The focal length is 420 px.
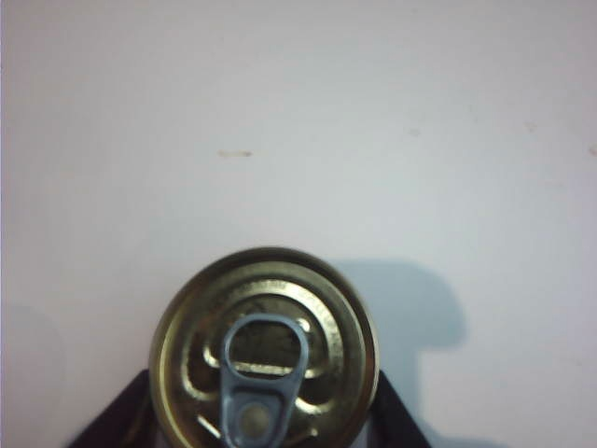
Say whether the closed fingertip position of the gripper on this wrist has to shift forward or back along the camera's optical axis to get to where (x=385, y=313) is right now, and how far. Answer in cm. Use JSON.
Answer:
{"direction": "forward", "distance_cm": 3.7}

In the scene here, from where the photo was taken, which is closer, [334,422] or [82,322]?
[334,422]

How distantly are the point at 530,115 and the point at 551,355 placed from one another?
0.271 feet

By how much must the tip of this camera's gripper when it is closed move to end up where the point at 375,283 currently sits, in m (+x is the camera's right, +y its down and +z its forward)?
(0.032, -0.018, 0.041)

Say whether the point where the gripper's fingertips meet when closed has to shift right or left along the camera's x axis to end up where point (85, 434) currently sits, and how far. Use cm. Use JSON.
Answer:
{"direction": "left", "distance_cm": 3.0}

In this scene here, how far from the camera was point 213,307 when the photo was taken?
0.325ft

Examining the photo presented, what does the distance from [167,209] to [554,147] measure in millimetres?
139

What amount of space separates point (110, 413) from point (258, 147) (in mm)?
107

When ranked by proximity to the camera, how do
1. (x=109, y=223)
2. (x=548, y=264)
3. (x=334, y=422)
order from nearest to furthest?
(x=334, y=422)
(x=548, y=264)
(x=109, y=223)

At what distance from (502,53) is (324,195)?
0.089 m

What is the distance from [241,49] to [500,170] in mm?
117

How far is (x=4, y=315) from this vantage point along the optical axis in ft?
0.497

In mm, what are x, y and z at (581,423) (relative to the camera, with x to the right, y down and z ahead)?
(75, 54, 114)

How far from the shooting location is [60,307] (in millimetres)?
149

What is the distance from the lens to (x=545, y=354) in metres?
0.122

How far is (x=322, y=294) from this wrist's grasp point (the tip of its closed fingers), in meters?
0.025

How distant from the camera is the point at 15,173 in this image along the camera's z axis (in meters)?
0.175

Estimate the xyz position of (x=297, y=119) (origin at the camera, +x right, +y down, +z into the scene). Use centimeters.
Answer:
(-0.3, -4.1, 16.6)

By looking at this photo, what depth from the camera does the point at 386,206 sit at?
146 millimetres

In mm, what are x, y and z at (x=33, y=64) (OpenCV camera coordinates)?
(-127, -74, 199)

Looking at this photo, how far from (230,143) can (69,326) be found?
0.284 feet

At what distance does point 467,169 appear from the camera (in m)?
0.148

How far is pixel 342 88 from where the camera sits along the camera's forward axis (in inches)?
6.63

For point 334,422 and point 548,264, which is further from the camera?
point 548,264

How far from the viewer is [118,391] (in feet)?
0.445

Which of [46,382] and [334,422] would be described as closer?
[334,422]

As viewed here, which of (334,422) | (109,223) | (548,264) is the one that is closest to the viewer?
(334,422)
